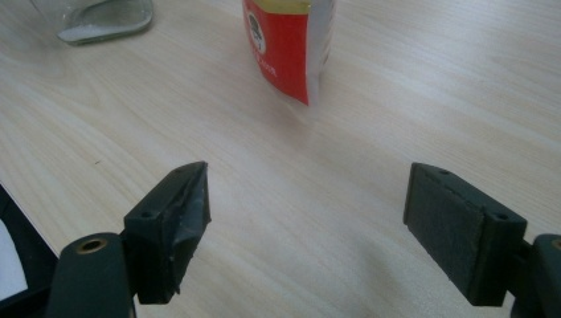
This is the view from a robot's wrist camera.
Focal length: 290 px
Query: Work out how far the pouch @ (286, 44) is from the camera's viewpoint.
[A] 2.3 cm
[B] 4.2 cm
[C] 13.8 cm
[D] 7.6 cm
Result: C
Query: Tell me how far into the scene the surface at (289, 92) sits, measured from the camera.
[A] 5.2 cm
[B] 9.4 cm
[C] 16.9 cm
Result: C
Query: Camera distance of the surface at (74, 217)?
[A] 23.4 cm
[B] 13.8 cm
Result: B
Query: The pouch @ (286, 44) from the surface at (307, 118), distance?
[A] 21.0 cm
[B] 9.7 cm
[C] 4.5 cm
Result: C
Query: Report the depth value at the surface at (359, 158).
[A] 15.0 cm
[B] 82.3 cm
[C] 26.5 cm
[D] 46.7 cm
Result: A
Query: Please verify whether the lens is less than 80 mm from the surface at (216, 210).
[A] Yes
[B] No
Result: B
